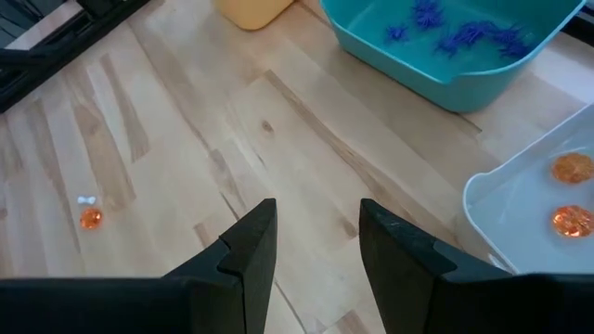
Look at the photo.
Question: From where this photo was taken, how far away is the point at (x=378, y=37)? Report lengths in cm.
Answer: 33.7

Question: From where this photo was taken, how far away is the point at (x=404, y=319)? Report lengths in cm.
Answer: 7.3

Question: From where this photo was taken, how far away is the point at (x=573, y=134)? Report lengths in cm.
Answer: 23.4

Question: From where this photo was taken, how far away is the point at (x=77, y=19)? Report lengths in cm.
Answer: 50.8

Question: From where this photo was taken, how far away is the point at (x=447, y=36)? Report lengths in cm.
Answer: 31.1

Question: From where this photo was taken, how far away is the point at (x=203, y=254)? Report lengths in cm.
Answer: 6.5

